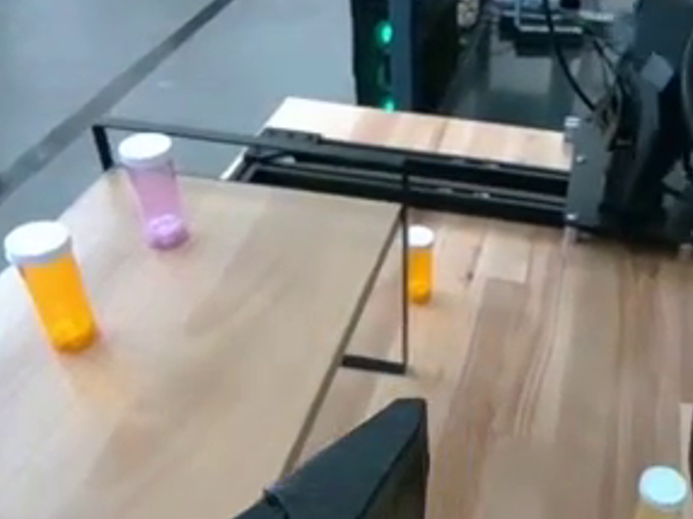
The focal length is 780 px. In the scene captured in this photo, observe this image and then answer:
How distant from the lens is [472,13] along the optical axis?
258.1 cm

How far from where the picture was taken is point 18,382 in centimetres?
40.1

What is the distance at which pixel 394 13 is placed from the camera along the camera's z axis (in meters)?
1.760

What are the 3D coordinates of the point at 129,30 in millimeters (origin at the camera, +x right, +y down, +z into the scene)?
(-803, -871, 3250)

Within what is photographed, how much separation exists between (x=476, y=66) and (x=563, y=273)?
2.079 m

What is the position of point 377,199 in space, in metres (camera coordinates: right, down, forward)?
(0.033, -0.058, 0.772)

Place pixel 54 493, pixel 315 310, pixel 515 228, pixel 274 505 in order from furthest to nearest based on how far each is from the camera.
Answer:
pixel 515 228, pixel 315 310, pixel 54 493, pixel 274 505

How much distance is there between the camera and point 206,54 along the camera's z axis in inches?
119.82

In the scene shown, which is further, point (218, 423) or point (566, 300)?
point (566, 300)

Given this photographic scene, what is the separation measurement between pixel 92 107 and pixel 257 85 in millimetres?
522

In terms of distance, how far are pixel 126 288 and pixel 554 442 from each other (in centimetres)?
29.0

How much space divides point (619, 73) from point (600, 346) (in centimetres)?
23.5

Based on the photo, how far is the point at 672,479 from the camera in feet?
1.375

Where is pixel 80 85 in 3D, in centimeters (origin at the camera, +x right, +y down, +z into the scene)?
(-86.9, -58.0, 288.7)

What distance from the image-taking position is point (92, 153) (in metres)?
2.527

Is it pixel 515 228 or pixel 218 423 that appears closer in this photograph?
pixel 218 423

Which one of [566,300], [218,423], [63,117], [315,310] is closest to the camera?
[218,423]

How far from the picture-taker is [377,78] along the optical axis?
84.35 inches

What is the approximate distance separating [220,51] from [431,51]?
119.7 cm

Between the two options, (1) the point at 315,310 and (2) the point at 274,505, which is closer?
(2) the point at 274,505

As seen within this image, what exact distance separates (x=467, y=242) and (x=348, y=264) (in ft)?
0.918

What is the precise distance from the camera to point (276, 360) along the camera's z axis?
0.400 meters

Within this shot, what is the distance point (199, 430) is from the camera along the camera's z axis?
36.7 centimetres
